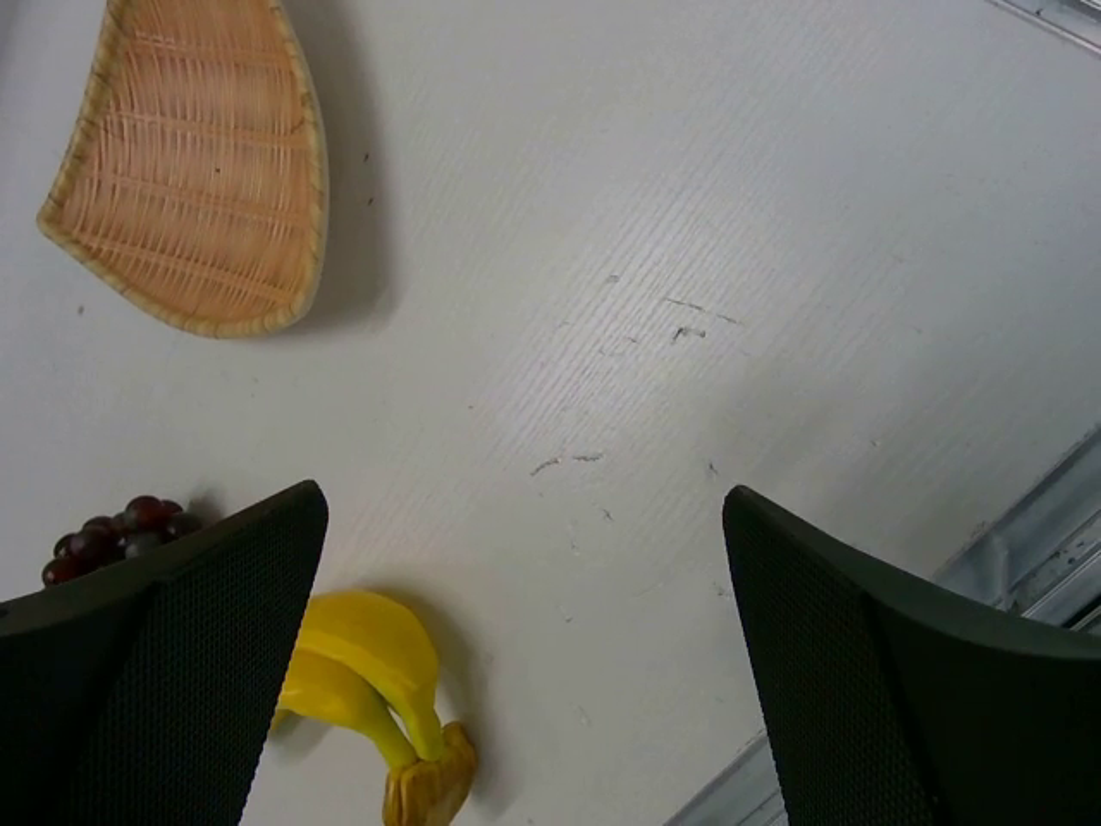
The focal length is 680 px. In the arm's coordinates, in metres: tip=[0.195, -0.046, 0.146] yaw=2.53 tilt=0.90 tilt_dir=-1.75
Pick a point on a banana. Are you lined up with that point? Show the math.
Banana: at (362, 628)
Spot straight below the gripper: (693, 439)
Error right in the image: about -0.137 m
Error up in the image: about -0.091 m
Image right, in the arm's axes = (cos(yaw), sin(yaw)) = (cos(2.53), sin(2.53)) = (-0.819, 0.574)
Image up, in the arm's axes = (-sin(yaw), cos(yaw)) = (-0.574, -0.819)
Move = error right * image right + error up * image up = -0.137 * (-0.819, 0.574) + (-0.091) * (-0.574, -0.819) = (0.164, -0.004) m
Goal = tip + move = (0.195, -0.046) + (0.164, -0.004) = (0.359, -0.050) m
Length of the move = sqrt(0.164^2 + (-0.004)^2) = 0.164 m
Lined up (within 0.02 m)? 0.164 >= 0.02, so no
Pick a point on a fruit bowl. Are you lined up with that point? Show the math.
Fruit bowl: at (190, 197)
Spot straight below the gripper: (693, 439)
Error right in the image: about -0.287 m
Error up in the image: about 0.121 m
Image right, in the arm's axes = (cos(yaw), sin(yaw)) = (cos(2.53), sin(2.53)) = (-0.819, 0.574)
Image up, in the arm's axes = (-sin(yaw), cos(yaw)) = (-0.574, -0.819)
Move = error right * image right + error up * image up = -0.287 * (-0.819, 0.574) + 0.121 * (-0.574, -0.819) = (0.166, -0.264) m
Goal = tip + move = (0.195, -0.046) + (0.166, -0.264) = (0.361, -0.310) m
Length of the move = sqrt(0.166^2 + (-0.264)^2) = 0.312 m
Lined up (within 0.02 m)? 0.312 >= 0.02, so no
